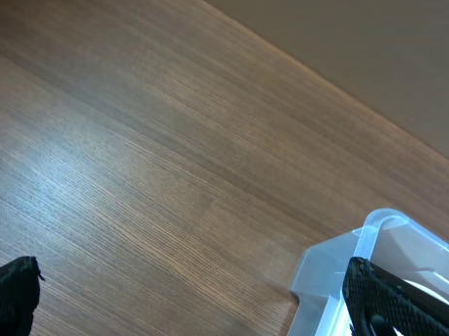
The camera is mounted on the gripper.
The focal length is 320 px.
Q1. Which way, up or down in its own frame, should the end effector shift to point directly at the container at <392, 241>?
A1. down

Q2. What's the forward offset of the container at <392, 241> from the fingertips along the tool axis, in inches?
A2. 6.6

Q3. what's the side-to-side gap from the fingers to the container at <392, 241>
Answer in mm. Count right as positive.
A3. 191

